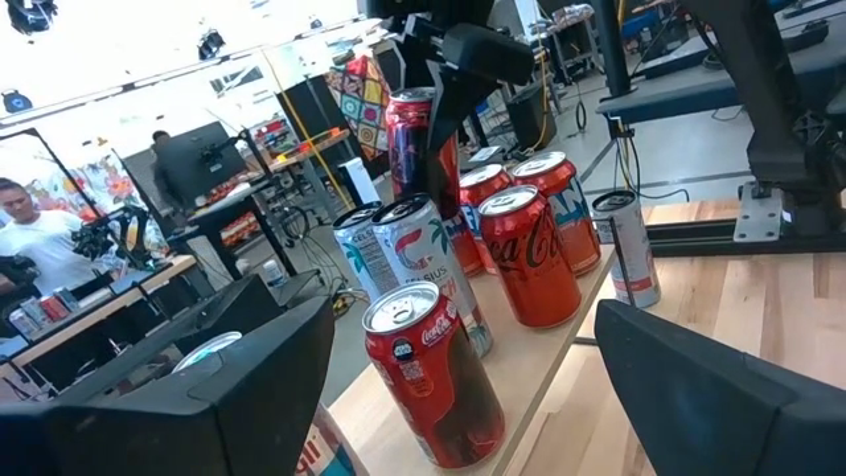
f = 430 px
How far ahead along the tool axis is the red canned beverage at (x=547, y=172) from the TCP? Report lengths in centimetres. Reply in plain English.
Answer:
Something like 31.4 cm.
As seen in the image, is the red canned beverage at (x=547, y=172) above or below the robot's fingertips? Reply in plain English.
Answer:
The red canned beverage at (x=547, y=172) appears above the robot's fingertips in the image.
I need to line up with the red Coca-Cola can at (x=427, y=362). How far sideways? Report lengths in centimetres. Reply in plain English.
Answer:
Estimate: 1.0 cm left.
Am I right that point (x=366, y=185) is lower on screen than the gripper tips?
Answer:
No.
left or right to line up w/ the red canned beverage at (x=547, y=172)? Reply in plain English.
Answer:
Right!
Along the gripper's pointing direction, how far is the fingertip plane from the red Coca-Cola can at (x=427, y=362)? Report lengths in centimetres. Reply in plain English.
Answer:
12.1 cm forward.
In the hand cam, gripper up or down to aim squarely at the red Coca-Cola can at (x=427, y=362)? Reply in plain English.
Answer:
Head down to aim at the red Coca-Cola can at (x=427, y=362).
